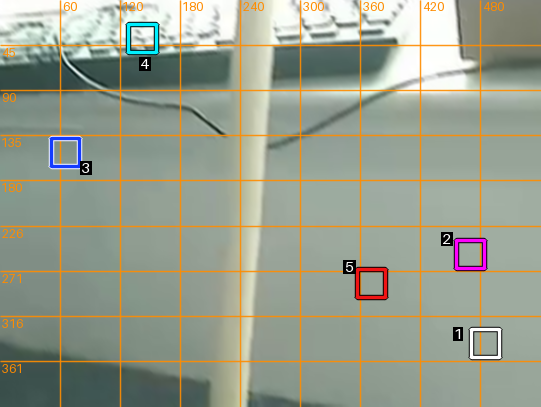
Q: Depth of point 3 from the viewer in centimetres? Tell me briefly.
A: About 62.3 cm.
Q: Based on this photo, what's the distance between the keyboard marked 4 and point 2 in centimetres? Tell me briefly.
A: Just about 28.3 cm.
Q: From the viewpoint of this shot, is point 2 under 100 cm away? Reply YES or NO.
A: YES
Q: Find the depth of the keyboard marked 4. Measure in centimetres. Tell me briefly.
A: About 57.8 cm.
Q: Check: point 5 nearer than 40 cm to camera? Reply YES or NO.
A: NO
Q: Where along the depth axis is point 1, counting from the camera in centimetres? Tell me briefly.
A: 52.1 cm.
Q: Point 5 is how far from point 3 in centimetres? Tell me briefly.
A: They're about 26.8 cm apart.
